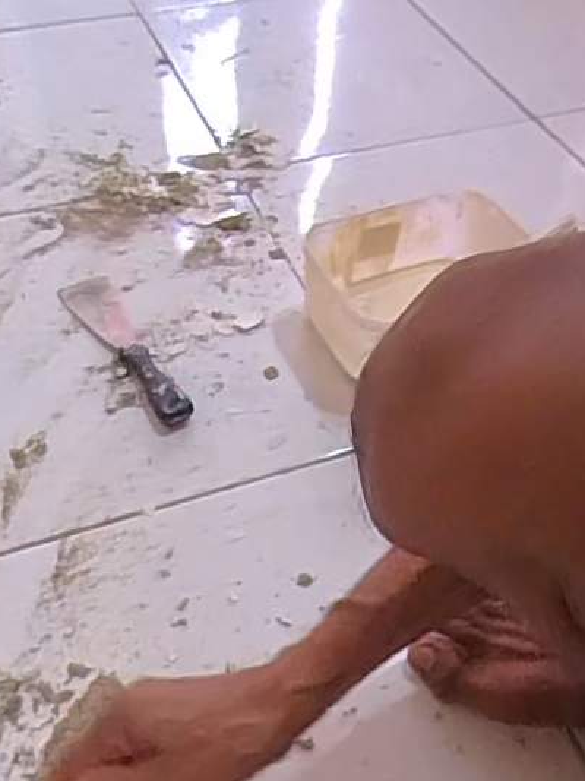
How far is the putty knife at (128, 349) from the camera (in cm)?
73.6
